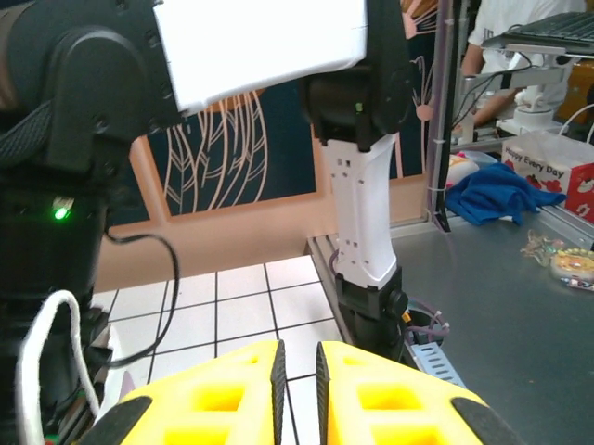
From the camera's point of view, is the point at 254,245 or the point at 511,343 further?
the point at 254,245

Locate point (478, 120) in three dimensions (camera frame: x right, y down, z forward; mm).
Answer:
(644, -368, 1282)

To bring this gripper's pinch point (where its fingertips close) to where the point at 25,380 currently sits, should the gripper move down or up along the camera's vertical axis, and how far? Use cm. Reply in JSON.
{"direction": "down", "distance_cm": 3.1}

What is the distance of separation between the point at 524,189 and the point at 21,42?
36.58 inches

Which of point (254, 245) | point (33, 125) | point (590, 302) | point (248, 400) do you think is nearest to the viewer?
point (248, 400)

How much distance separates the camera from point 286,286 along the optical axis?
2.292 feet

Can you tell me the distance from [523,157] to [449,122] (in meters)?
0.355

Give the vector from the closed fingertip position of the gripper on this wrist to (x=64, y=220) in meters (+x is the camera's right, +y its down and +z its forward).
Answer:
(-0.102, -0.036, 0.064)

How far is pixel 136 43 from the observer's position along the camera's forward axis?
156mm

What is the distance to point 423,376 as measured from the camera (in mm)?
72

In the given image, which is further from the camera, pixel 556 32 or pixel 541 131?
pixel 541 131

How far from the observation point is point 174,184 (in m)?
0.726

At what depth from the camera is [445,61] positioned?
66.1 cm

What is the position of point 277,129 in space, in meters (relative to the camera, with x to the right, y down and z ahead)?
(-0.035, -0.183, 0.706)

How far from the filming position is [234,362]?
7.8cm

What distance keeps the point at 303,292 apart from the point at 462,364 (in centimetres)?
28.5

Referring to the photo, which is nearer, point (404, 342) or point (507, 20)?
point (404, 342)

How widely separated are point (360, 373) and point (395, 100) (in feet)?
0.963

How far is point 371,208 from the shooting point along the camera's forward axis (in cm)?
38.9

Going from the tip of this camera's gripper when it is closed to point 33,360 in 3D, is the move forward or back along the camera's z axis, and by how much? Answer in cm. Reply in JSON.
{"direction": "forward", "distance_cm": 5.9}

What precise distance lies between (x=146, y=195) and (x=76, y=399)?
588 mm

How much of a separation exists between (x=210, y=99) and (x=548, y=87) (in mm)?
1337

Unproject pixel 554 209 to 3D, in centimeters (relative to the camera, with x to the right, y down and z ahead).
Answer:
(59.4, -3.3, 83.2)

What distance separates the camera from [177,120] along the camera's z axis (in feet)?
0.591

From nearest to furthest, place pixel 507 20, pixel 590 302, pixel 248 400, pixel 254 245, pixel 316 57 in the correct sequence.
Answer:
1. pixel 248 400
2. pixel 316 57
3. pixel 590 302
4. pixel 254 245
5. pixel 507 20

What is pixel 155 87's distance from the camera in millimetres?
166

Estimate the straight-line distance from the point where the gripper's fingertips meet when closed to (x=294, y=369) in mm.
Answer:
475
